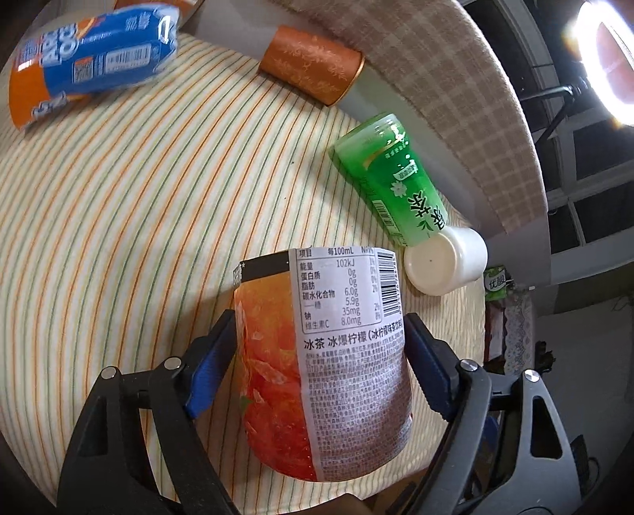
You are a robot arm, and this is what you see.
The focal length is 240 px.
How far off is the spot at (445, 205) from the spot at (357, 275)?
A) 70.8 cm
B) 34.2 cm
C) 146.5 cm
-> B
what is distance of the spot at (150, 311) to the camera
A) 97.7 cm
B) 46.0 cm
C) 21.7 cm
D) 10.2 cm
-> D
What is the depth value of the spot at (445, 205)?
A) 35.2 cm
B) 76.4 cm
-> A
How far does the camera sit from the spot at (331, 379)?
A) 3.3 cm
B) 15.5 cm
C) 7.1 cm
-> C
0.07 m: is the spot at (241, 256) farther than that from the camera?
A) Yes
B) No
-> A
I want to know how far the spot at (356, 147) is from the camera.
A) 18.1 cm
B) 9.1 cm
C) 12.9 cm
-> A
